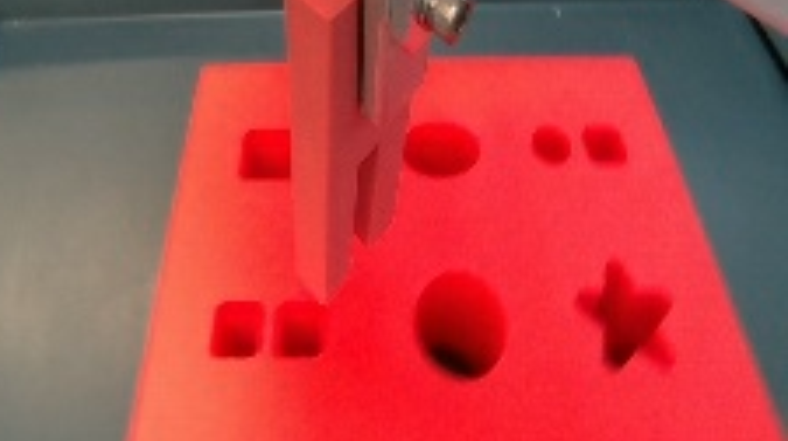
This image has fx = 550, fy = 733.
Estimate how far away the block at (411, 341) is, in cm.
21.1
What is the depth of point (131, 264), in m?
0.29
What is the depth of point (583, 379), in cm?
20.1
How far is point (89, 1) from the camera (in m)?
0.39
